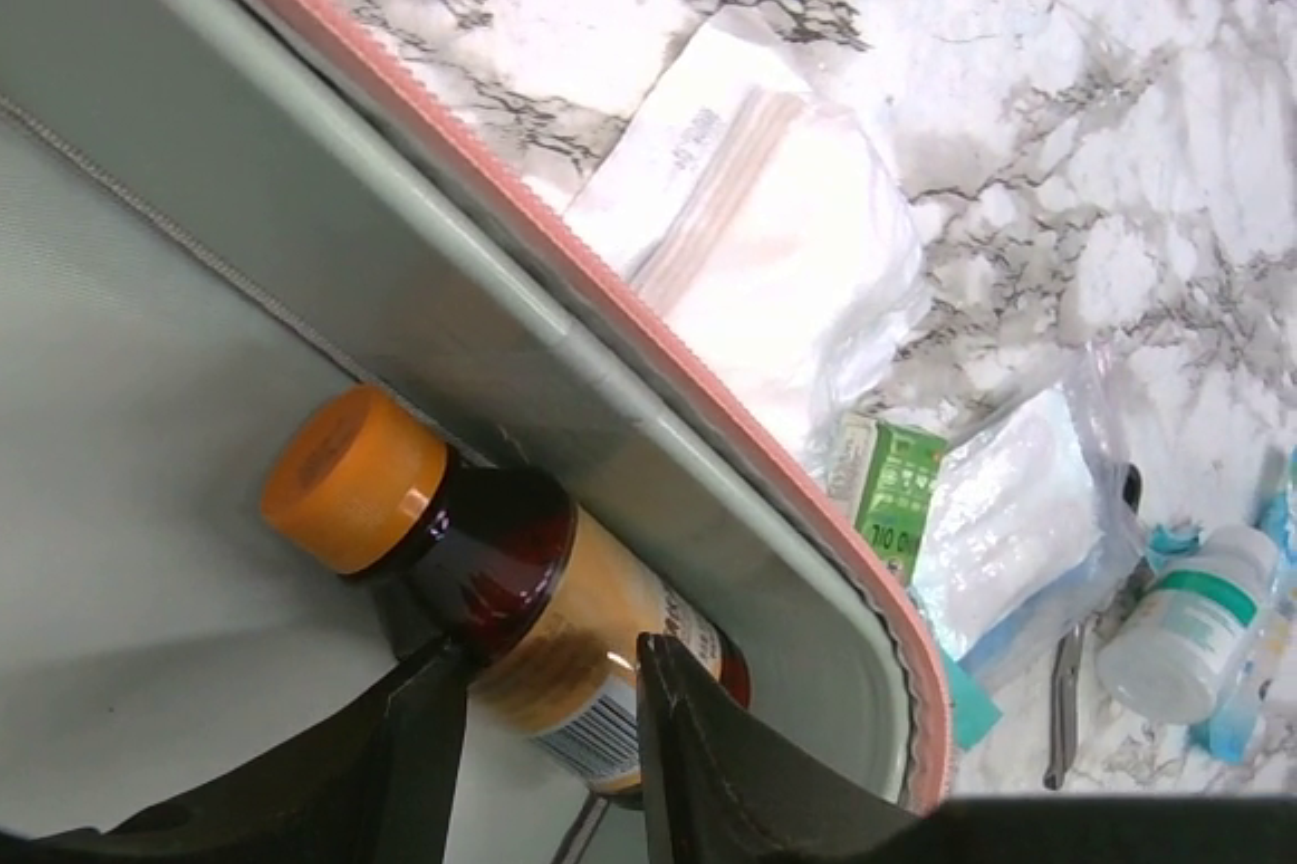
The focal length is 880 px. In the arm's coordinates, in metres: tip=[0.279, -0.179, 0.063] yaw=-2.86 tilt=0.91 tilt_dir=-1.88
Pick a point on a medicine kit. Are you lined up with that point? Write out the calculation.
Medicine kit: pixel (70, 445)
Spot straight below the gripper: (548, 654)
Gap right in the picture: about -0.064 m
Gap up in the picture: about 0.035 m
Picture right, in the arm's axes = (cos(yaw), sin(yaw)) = (cos(-2.86), sin(-2.86)) = (-0.961, -0.278)
Picture up, in the arm's axes = (-sin(yaw), cos(yaw)) = (0.278, -0.961)
Move = gap right * picture right + gap up * picture up = -0.064 * (-0.961, -0.278) + 0.035 * (0.278, -0.961) = (0.071, -0.016) m
Target = tip + move = (0.279, -0.179) + (0.071, -0.016) = (0.350, -0.195) m
Length of the move = sqrt(0.071^2 + (-0.016)^2) = 0.073 m
Lined up (within 0.02 m)? 0.073 >= 0.02, so no
